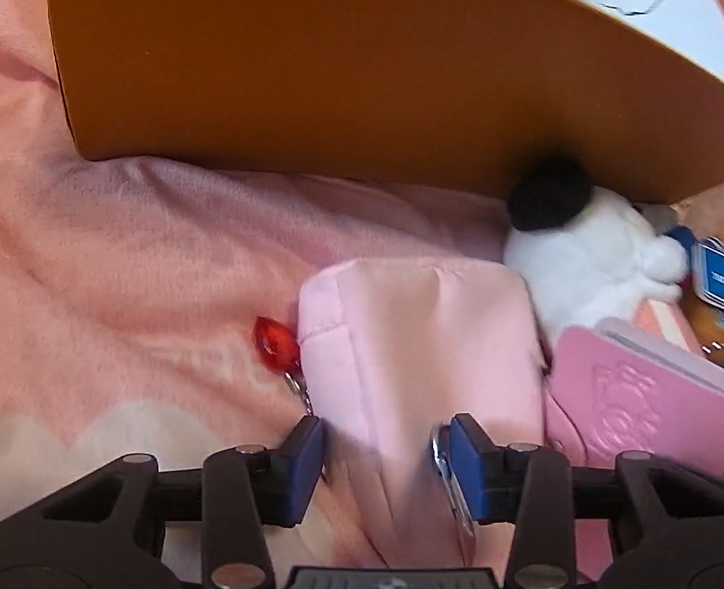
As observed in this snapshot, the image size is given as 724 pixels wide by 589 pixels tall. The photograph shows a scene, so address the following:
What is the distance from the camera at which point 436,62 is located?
12.8 centimetres

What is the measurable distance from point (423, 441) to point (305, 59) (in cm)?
11.2

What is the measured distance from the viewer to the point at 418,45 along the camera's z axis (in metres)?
0.121

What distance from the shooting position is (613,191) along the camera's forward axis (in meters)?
0.214

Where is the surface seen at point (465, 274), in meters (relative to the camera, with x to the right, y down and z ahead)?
(0.037, -0.007, 0.180)

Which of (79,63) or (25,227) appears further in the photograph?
(25,227)

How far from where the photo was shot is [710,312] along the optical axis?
0.658 ft

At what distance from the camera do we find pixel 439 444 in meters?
0.149

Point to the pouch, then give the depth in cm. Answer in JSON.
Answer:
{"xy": [425, 353], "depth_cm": 16.2}

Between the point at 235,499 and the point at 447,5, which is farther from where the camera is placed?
the point at 447,5

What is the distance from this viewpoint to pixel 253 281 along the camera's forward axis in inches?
6.82

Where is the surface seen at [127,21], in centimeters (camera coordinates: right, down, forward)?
(-5.6, -6.4, 10.0)

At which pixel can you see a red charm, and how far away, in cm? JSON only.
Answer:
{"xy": [273, 340], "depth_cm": 16.7}

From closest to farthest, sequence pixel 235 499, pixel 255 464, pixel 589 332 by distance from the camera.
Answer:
pixel 235 499, pixel 255 464, pixel 589 332

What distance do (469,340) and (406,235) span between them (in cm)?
5.2

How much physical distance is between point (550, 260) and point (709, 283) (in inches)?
3.59

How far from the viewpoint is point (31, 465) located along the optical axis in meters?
0.107

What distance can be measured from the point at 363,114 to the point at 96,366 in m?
0.108

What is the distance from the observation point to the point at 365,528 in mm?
143
